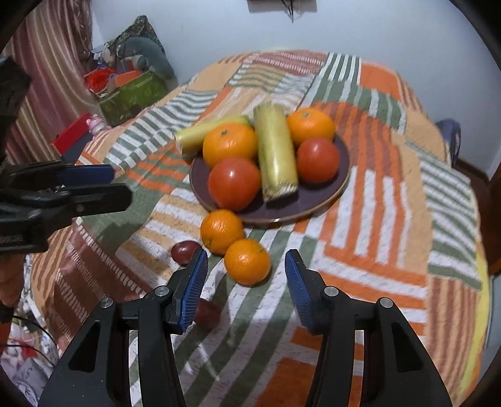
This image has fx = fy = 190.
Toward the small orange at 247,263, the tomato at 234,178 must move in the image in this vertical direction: down.
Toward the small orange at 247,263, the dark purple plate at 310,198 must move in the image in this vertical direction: down.
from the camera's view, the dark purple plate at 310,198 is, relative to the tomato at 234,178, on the right.
